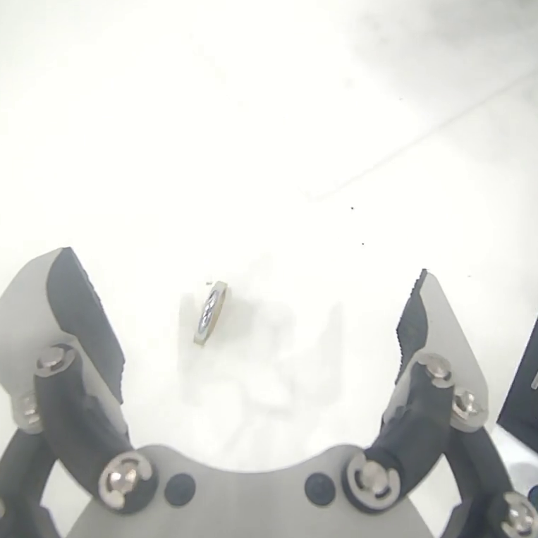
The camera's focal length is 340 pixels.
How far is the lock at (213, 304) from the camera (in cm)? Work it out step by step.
True size ≈ 5.0 cm
Endpoints: (198, 344), (222, 281)
Size in pixels = √((222 - 198)² + (344 - 281)²) = 67 px
Depth = focal length × true size / size in pixels = 340 × 5.0 / 67 = 25.4 cm
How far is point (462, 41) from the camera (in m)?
0.32
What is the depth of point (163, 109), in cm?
28.5
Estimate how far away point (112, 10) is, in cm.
30.1
